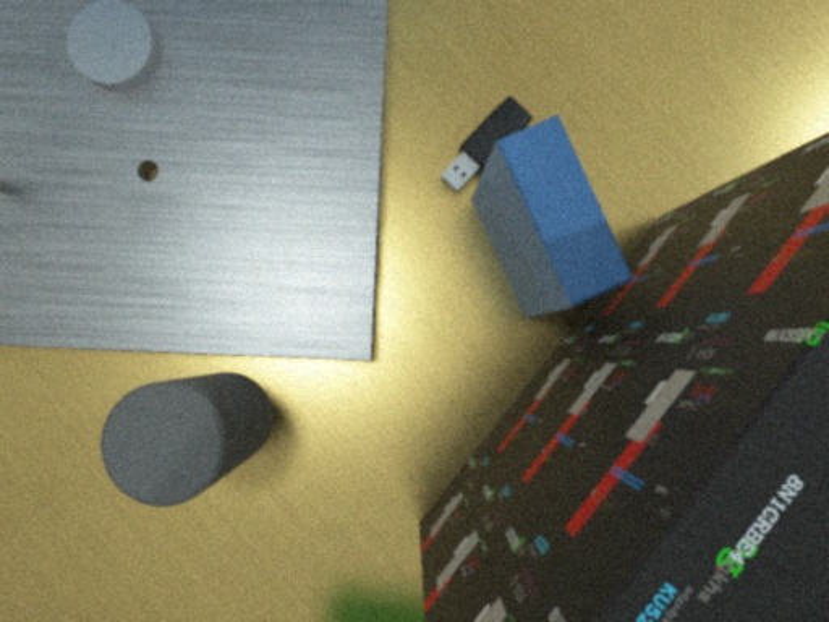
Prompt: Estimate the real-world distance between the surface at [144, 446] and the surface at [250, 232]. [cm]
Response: 9.4 cm

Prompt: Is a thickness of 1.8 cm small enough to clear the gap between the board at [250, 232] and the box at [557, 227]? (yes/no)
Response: yes

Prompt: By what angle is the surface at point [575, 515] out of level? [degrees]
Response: 90°

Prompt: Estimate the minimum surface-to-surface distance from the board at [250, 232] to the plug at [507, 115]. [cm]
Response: 2.1 cm

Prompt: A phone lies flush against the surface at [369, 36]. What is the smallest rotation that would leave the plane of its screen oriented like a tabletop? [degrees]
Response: 0°

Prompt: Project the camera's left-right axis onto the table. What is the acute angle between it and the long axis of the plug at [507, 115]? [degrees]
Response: 47°

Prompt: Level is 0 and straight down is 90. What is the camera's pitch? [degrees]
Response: 88°

